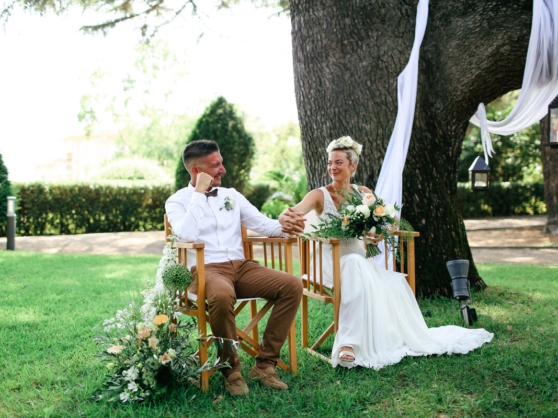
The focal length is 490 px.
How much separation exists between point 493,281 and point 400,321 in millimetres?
3265

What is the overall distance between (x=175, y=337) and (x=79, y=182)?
1125 centimetres

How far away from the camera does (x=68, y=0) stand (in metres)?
6.59

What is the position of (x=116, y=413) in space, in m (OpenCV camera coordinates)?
(-0.84, 1.06, 2.51)

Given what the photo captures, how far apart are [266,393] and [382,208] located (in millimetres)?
1363

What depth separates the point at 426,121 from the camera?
4.92m

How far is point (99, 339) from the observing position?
9.46ft

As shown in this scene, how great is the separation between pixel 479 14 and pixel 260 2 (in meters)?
4.03

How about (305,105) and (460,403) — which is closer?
(460,403)

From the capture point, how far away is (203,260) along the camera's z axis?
9.52 feet

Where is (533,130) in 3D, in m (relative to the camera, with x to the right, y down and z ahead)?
(9.41, -2.91, 18.03)

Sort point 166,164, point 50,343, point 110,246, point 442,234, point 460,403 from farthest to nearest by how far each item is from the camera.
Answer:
point 166,164 > point 110,246 > point 442,234 > point 50,343 > point 460,403

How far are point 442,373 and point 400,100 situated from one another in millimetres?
2631

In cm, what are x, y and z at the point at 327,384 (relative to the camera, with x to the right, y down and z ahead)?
(29, 107, 295)

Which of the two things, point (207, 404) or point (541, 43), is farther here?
point (541, 43)

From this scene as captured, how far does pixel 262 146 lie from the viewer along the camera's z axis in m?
33.5

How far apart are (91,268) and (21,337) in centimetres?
349

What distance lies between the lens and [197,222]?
308cm

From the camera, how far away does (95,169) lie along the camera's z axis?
25957 millimetres

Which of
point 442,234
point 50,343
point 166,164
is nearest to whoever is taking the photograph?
point 50,343

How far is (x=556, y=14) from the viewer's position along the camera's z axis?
4163 millimetres

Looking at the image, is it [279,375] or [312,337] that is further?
[312,337]

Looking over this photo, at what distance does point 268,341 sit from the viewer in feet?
9.75
